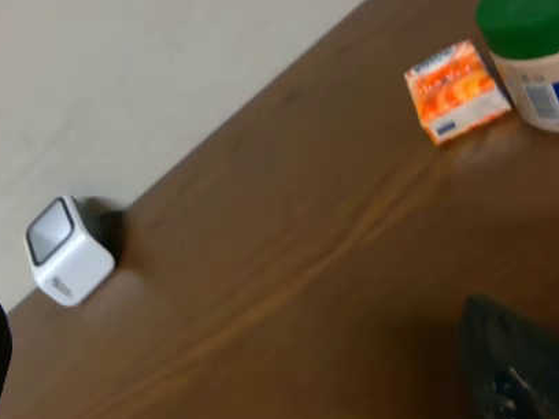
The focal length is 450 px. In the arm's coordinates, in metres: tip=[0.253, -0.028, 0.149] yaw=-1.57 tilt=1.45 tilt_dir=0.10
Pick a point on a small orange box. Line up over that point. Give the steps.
Small orange box: pixel (458, 97)
Going straight down, the gripper lands: below the image
Gap right in the image ≈ 0.091 m
Gap up in the image ≈ 0.217 m
Image right, in the arm's axes = (cos(yaw), sin(yaw)) = (cos(-1.57), sin(-1.57)) = (0.001, -1.000)
Image up, in the arm's axes = (-sin(yaw), cos(yaw)) = (1.000, 0.001)
Move = gap right * image right + gap up * image up = 0.091 * (0.001, -1.000) + 0.217 * (1.000, 0.001) = (0.217, -0.091) m
Goal = tip + move = (0.253, -0.028) + (0.217, -0.091) = (0.470, -0.119) m
Distance to move = sqrt(0.217^2 + (-0.091)^2) = 0.235 m
Already lined up (within 0.02 m)? 0.235 >= 0.02, so no
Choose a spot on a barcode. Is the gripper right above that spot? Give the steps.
Barcode: pixel (540, 92)
Going straight down, the gripper lands: below the image
Gap right in the image ≈ 0.120 m
Gap up in the image ≈ 0.169 m
Image right, in the arm's axes = (cos(yaw), sin(yaw)) = (cos(-1.57), sin(-1.57)) = (0.001, -1.000)
Image up, in the arm's axes = (-sin(yaw), cos(yaw)) = (1.000, 0.001)
Move = gap right * image right + gap up * image up = 0.120 * (0.001, -1.000) + 0.169 * (1.000, 0.001) = (0.169, -0.120) m
Goal = tip + move = (0.253, -0.028) + (0.169, -0.120) = (0.422, -0.148) m
Distance to move = sqrt(0.169^2 + (-0.120)^2) = 0.207 m
Lined up (within 0.02 m)? 0.207 >= 0.02, so no
